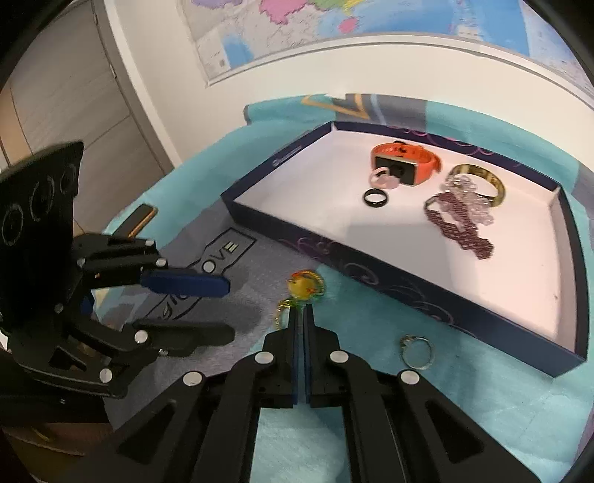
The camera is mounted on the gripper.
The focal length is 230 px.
Question: what depth is point (297, 143) at
Measure in cm. Leave out the unit.
Answer: 23.9

Question: What's the straight distance from point (191, 172) over to point (417, 178)? Measure in cm. Leave out the unit.
Answer: 34.6

Question: Depth of point (191, 172) minus depth of point (290, 289)? Measure in cm. Leave out the unit.
Answer: 20.5

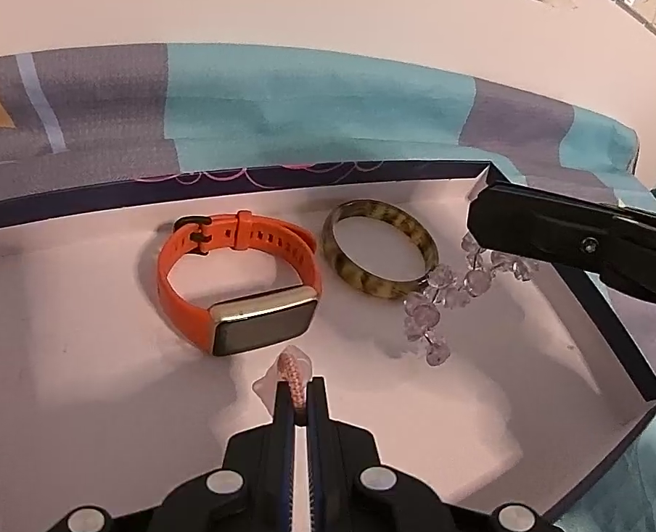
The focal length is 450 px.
Question: what depth is point (87, 427) at
Measure in cm. Leave out the unit.
Answer: 12.9

Question: What's the straight distance from point (506, 133) over to point (87, 427)? Measure in cm. Leave out the unit.
Answer: 41.4

Question: Depth of point (506, 133) minus depth of point (367, 318)? Measure in cm. Leave out the unit.
Answer: 20.0

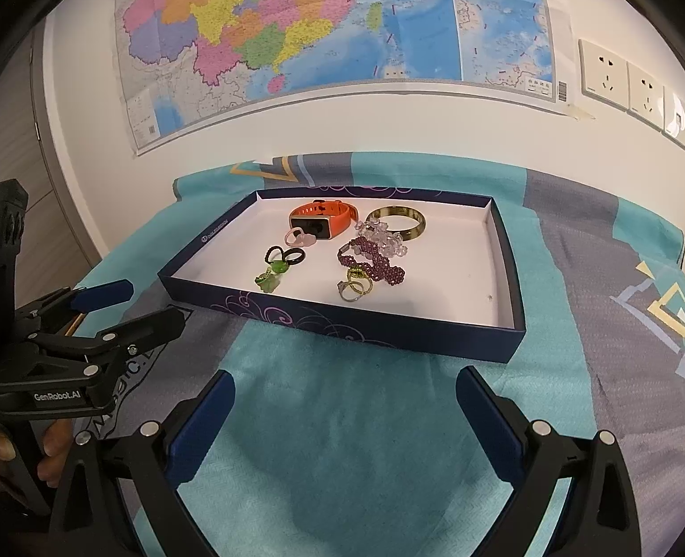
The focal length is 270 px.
Question: what depth is point (338, 284) at
Measure in cm. Leave out the unit.
Answer: 21.5

Question: What's the straight distance from point (455, 114) over to point (524, 404)? Measure in cm. Leave out the unit.
Answer: 34.8

Question: Depth of point (455, 114) minus depth of point (524, 404)? Measure in cm. Leave out the unit.
Answer: 18.0

